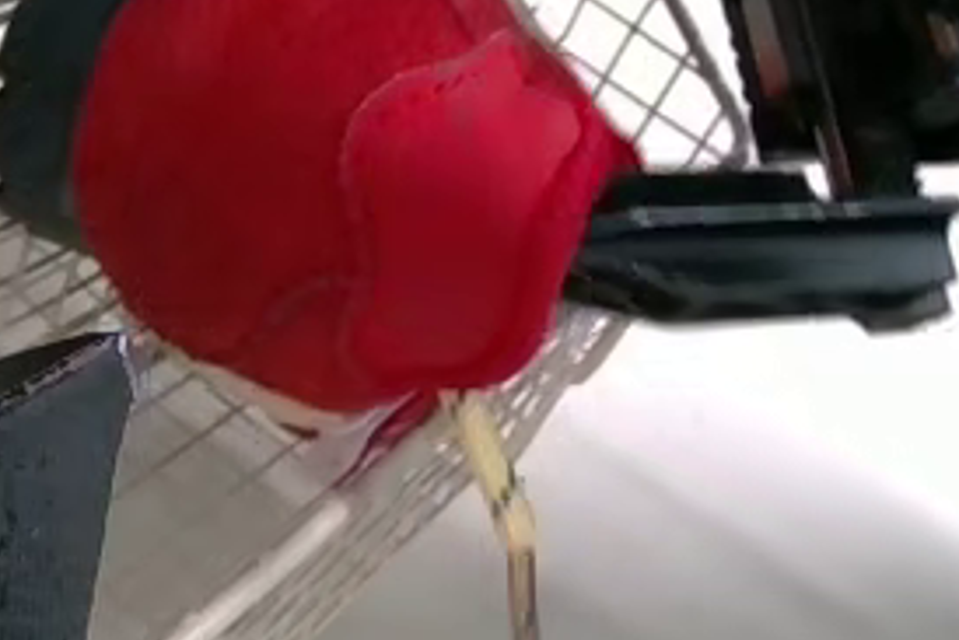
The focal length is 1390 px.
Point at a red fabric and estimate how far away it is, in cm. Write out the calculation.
Position in the image: (344, 173)
Opposite edges: (114, 31), (570, 263)
Size in pixels = √((570 - 114)² + (263 - 31)²) = 512 px
Physical size ≈ 5.6 cm
Distance = focal length · physical size / size in pixels = 1390 · 5.6 / 512 = 15.2 cm
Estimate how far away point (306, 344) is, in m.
0.153
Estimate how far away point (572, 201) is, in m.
0.149
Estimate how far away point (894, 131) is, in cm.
19.7
